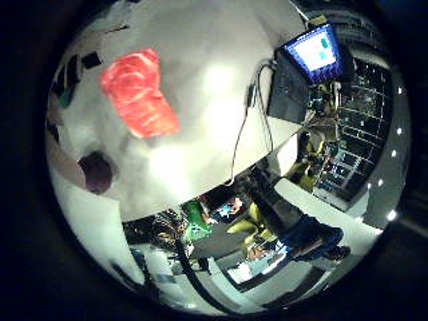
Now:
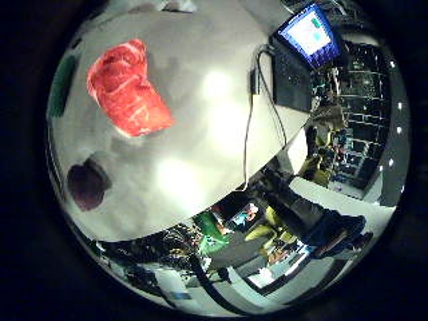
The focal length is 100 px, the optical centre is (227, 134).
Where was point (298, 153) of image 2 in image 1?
[288, 156]
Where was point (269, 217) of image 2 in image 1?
[252, 213]
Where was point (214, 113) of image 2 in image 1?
[212, 119]
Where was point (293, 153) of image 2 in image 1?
[283, 156]
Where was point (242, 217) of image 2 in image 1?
[227, 209]
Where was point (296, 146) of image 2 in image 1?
[286, 150]
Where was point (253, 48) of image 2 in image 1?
[257, 61]
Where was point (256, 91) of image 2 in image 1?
[251, 104]
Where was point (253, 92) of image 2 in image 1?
[248, 105]
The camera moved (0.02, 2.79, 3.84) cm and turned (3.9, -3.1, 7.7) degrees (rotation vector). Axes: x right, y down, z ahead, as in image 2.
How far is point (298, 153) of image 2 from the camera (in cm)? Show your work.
In image 1: (288, 156)
Lens distortion: too large to triangulate
Depth ≈ 116.1 cm
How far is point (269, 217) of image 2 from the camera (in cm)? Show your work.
In image 1: (252, 213)
Lens distortion: too large to triangulate
Depth ≈ 157.3 cm
